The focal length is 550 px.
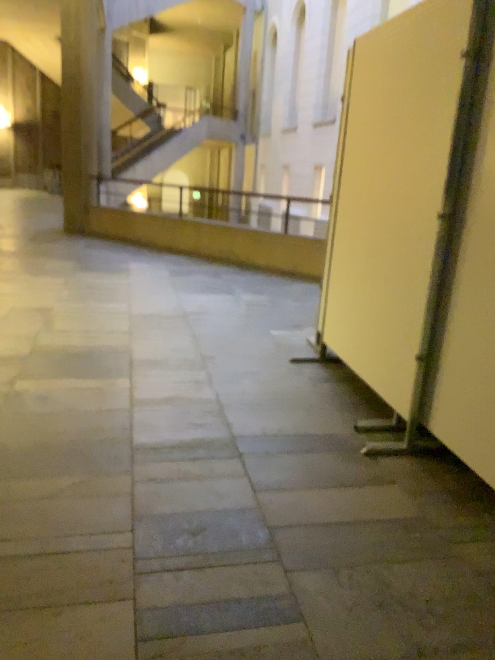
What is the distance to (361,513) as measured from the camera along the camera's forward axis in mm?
2012

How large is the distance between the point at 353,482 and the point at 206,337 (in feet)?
6.38

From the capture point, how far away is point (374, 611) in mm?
1549

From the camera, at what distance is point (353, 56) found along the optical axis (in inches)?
125

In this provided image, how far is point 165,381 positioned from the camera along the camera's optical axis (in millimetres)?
3102

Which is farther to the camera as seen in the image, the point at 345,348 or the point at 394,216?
the point at 345,348

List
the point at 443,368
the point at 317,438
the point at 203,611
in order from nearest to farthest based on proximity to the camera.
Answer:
the point at 203,611 → the point at 443,368 → the point at 317,438

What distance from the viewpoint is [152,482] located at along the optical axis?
211 cm

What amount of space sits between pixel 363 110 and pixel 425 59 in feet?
2.26

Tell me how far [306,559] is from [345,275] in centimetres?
187

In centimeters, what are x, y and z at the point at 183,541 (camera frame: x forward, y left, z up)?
(178, 20, -70)

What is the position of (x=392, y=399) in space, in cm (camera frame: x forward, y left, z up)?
(265, -69, -37)

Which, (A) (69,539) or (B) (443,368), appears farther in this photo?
(B) (443,368)

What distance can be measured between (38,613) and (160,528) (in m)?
0.46

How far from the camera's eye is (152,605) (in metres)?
1.52

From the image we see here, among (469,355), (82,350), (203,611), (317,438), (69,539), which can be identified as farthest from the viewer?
(82,350)

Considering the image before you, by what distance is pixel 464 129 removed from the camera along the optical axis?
2170mm

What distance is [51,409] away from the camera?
2650mm

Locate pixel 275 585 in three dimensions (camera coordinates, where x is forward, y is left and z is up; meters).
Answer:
(1.62, -0.09, -0.77)

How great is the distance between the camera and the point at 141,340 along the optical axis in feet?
12.4

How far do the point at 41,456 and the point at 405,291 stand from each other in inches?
67.6

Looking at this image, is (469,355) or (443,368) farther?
(443,368)

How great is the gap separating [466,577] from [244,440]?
107cm
